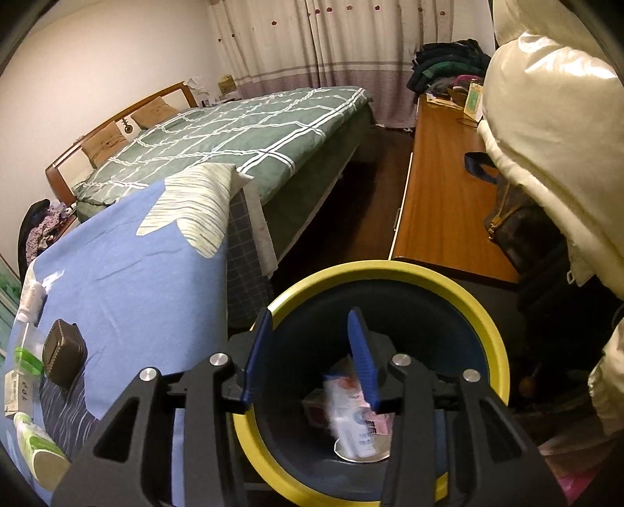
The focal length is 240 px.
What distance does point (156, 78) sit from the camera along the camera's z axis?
174.3 centimetres

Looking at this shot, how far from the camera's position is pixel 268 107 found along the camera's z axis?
1370 mm

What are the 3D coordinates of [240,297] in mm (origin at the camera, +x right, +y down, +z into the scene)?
(-144, 88, 487)

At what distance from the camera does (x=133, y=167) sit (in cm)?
123.1

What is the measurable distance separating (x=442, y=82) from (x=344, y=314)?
1842mm

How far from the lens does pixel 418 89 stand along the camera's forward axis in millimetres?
1431

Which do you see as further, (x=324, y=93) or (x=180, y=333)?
(x=324, y=93)

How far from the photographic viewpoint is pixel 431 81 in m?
1.30

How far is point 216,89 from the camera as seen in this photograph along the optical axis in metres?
2.55

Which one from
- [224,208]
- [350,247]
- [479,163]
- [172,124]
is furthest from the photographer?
[172,124]

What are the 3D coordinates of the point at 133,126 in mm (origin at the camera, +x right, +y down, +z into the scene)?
(-1806, -1325, 1701)

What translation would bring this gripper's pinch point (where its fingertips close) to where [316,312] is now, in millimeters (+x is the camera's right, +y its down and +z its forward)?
(7, 21, 110)

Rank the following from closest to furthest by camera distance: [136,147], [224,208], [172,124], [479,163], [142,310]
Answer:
[142,310] < [224,208] < [479,163] < [136,147] < [172,124]

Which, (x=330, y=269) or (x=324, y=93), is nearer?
(x=330, y=269)

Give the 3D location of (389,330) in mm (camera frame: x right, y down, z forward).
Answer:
(93, 88, 259)

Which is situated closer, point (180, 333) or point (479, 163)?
point (180, 333)

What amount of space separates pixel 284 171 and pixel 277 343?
2.113 ft

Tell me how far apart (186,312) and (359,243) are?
119.5 centimetres

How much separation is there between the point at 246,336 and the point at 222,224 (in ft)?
0.62

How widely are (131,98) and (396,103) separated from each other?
2.82m

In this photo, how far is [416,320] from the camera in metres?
0.24

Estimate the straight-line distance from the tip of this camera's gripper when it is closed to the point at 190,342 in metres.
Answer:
0.10

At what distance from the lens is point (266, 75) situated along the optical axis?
231.0cm

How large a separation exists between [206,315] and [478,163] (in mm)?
728

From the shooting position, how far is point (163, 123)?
1.79 meters

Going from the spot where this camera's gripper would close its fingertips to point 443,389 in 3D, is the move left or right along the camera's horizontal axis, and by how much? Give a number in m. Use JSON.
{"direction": "right", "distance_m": 0.044}

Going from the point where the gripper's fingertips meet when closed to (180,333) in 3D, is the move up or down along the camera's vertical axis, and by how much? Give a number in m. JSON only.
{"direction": "down", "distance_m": 0.023}
